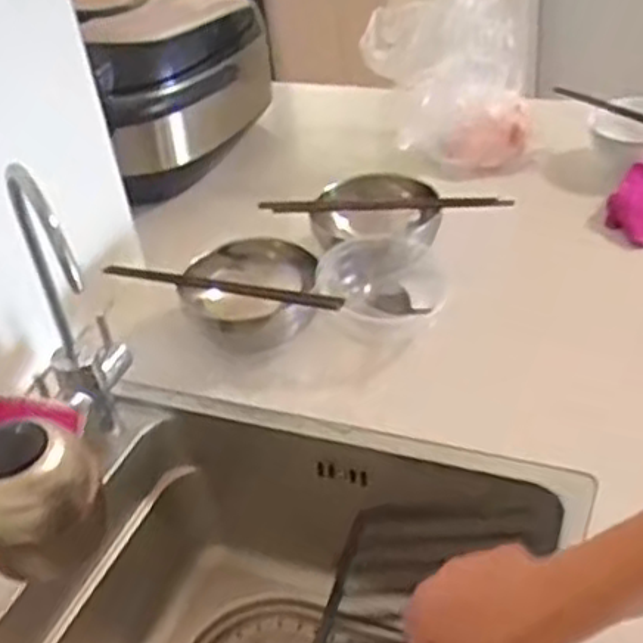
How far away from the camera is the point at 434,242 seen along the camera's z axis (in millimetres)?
906

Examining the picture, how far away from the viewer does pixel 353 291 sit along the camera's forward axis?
34.47 inches

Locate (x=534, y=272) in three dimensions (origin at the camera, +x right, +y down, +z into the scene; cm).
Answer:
(21.7, -5.0, 90.2)

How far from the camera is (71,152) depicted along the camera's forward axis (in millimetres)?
913

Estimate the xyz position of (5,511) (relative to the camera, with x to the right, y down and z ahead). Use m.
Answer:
(-0.118, 0.071, 0.332)

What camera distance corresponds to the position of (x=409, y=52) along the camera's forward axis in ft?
3.319

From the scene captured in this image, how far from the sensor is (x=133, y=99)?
973 mm

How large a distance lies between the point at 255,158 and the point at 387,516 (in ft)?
2.050

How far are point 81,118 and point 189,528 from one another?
1.343 feet

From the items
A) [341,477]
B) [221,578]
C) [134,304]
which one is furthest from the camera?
[134,304]

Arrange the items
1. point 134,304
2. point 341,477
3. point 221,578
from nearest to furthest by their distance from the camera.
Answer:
point 341,477
point 221,578
point 134,304

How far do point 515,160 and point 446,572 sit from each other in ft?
2.115

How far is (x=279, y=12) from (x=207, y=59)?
4.949 feet

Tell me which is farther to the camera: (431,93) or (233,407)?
(431,93)

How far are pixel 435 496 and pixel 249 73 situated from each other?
0.693 metres

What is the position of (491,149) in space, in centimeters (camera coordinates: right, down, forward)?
(20.2, -20.3, 105.6)

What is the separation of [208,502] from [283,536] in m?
0.078

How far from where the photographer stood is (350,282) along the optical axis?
34.33 inches

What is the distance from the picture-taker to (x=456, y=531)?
0.678 metres

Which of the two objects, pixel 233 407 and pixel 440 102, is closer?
pixel 233 407

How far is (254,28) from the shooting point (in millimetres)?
1129

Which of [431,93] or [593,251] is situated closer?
[593,251]

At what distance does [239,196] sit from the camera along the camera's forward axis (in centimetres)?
114.9
